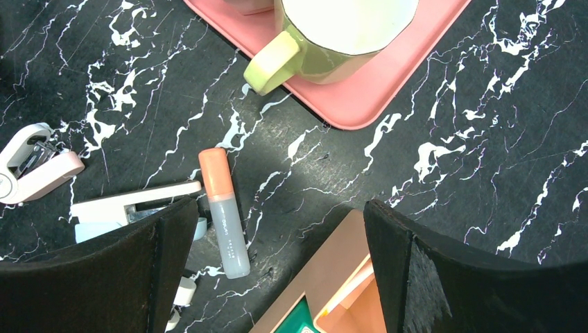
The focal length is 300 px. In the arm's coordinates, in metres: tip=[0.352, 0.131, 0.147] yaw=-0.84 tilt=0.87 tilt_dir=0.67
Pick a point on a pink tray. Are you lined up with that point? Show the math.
Pink tray: pixel (349, 102)
Where the gripper would land if it went straight down: (274, 187)
Offset right in the picture ≈ 0.070 m
Offset up in the picture ≈ 0.080 m
Picture right, in the arm's axes = (cos(yaw), sin(yaw)) = (cos(-0.84), sin(-0.84)) = (0.667, -0.745)
Picture up, in the arm's axes = (-sin(yaw), cos(yaw)) = (0.745, 0.667)
Move = offset right · picture right + offset up · picture up = 0.070 · (0.667, -0.745) + 0.080 · (0.745, 0.667) = (0.106, 0.001) m
New position = tip + move = (0.352, 0.131) + (0.106, 0.001) = (0.458, 0.132) m
Length of the move = √(0.106² + 0.001²) = 0.106 m
Lined up (within 0.02 m)? 0.106 ≥ 0.02, so no
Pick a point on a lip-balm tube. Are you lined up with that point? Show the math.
Lip-balm tube: pixel (213, 159)
Where the gripper would land if it went straight down: (274, 187)
Offset right in the picture ≈ -0.053 m
Offset up in the picture ≈ 0.026 m
Picture right, in the arm's axes = (cos(yaw), sin(yaw)) = (cos(-0.84), sin(-0.84)) = (0.667, -0.745)
Picture up, in the arm's axes = (-sin(yaw), cos(yaw)) = (0.745, 0.667)
Move = offset right · picture right + offset up · picture up = -0.053 · (0.667, -0.745) + 0.026 · (0.745, 0.667) = (-0.016, 0.057) m
New position = tip + move = (0.352, 0.131) + (-0.016, 0.057) = (0.336, 0.188) m
Length of the move = √((-0.016)² + 0.057²) = 0.059 m
Lined up (within 0.02 m)? 0.059 ≥ 0.02, so no
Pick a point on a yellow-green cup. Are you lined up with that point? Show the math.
Yellow-green cup: pixel (335, 32)
Where the gripper would land if it went straight down: (274, 187)
Offset right in the picture ≈ 0.032 m
Offset up in the picture ≈ 0.093 m
Picture right, in the arm's axes = (cos(yaw), sin(yaw)) = (cos(-0.84), sin(-0.84)) = (0.667, -0.745)
Picture up, in the arm's axes = (-sin(yaw), cos(yaw)) = (0.745, 0.667)
Move = offset right · picture right + offset up · picture up = 0.032 · (0.667, -0.745) + 0.093 · (0.745, 0.667) = (0.091, 0.038) m
New position = tip + move = (0.352, 0.131) + (0.091, 0.038) = (0.443, 0.169) m
Length of the move = √(0.091² + 0.038²) = 0.099 m
Lined up (within 0.02 m)? 0.099 ≥ 0.02, so no
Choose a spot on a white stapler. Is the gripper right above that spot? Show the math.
White stapler: pixel (37, 169)
Where the gripper would land if it went straight down: (274, 187)
Offset right in the picture ≈ -0.192 m
Offset up in the picture ≈ 0.019 m
Picture right, in the arm's axes = (cos(yaw), sin(yaw)) = (cos(-0.84), sin(-0.84)) = (0.667, -0.745)
Picture up, in the arm's axes = (-sin(yaw), cos(yaw)) = (0.745, 0.667)
Move = offset right · picture right + offset up · picture up = -0.192 · (0.667, -0.745) + 0.019 · (0.745, 0.667) = (-0.114, 0.156) m
New position = tip + move = (0.352, 0.131) + (-0.114, 0.156) = (0.238, 0.287) m
Length of the move = √((-0.114)² + 0.156²) = 0.193 m
Lined up (within 0.02 m)? 0.193 ≥ 0.02, so no
